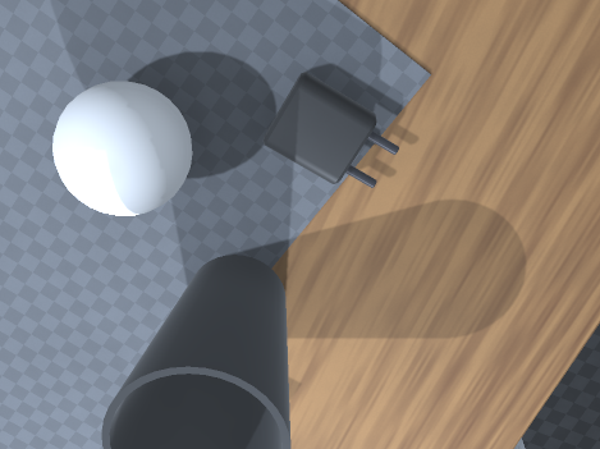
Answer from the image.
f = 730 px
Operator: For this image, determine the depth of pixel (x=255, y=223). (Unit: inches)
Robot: 14.2 in.
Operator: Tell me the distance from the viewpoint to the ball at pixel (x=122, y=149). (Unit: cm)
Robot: 29.1 cm.
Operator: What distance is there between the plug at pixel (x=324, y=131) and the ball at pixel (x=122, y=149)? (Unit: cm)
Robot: 8.7 cm.
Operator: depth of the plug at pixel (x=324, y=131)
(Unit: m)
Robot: 0.323 m.
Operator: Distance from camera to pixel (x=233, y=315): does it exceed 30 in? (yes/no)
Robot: No.
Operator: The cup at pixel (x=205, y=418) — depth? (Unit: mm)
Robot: 332 mm.
